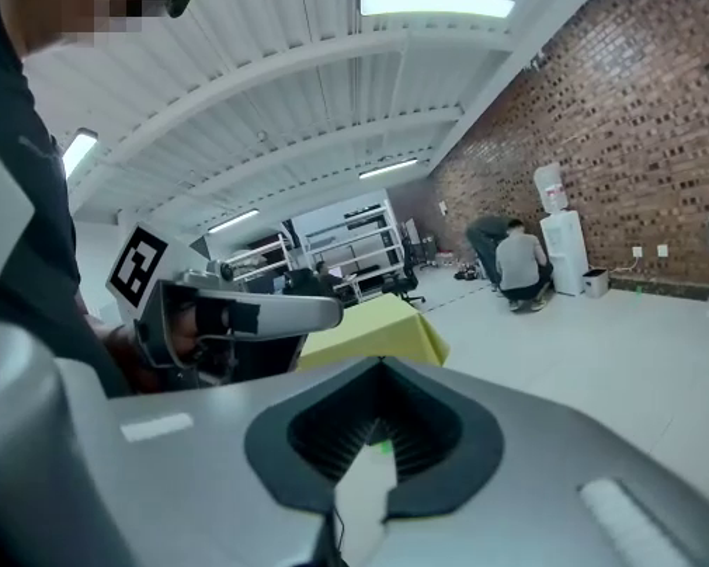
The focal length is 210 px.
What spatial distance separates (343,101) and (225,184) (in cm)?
208.8

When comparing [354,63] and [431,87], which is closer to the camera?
[354,63]

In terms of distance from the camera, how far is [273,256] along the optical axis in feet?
18.731

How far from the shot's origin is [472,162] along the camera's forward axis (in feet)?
8.960

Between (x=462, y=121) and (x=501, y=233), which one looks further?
(x=462, y=121)

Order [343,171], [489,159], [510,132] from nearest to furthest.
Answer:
[510,132] → [489,159] → [343,171]

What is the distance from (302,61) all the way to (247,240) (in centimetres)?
506.9

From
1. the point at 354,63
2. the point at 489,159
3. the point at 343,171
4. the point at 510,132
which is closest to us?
the point at 354,63

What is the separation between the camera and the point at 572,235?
1353 millimetres

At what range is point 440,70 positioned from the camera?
1.599 metres

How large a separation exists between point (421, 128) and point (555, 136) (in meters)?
2.402

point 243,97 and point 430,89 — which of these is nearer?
point 243,97

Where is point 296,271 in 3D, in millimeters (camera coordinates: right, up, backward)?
(-551, 107, -2013)

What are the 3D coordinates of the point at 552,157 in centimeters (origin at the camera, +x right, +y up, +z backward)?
(200.6, 123.5, -135.1)

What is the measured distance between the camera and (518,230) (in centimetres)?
174.7

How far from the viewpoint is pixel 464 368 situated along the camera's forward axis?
57.92 inches

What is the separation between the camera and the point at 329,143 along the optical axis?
8.616ft

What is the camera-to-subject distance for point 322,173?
12.997 feet

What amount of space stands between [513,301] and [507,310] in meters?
0.144

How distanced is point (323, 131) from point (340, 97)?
67.0cm

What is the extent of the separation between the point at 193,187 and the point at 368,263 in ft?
13.746

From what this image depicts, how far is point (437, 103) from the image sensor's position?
2.292 m

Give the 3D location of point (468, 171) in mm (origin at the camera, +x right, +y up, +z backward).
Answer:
(1923, 1886, -2953)
